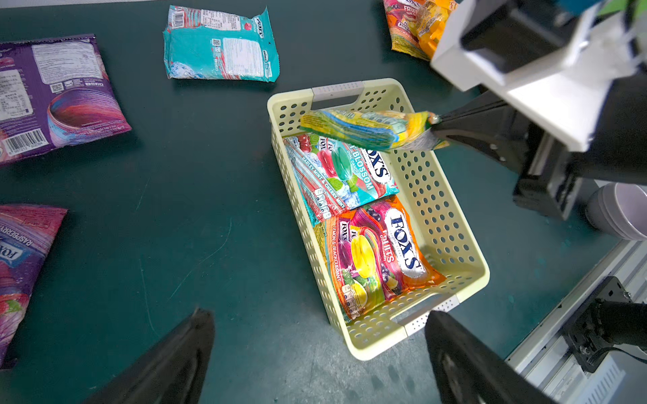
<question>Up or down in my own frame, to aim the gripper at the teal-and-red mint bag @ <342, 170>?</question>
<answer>In gripper coordinates, pointing straight at the teal-and-red mint bag @ <342, 170> requires the gripper to move down.</answer>
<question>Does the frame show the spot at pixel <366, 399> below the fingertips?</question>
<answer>Yes.</answer>
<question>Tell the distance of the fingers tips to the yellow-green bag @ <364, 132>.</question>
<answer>About 16.5 cm from the yellow-green bag @ <364, 132>.</answer>
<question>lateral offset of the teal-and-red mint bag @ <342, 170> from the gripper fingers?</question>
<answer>Something like 3.5 cm to the right.</answer>
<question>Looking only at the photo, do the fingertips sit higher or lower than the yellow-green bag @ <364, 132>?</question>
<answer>The fingertips are lower in the photo.</answer>
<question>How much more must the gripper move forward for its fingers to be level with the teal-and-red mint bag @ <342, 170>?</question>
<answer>The teal-and-red mint bag @ <342, 170> is 25.8 cm ahead.</answer>
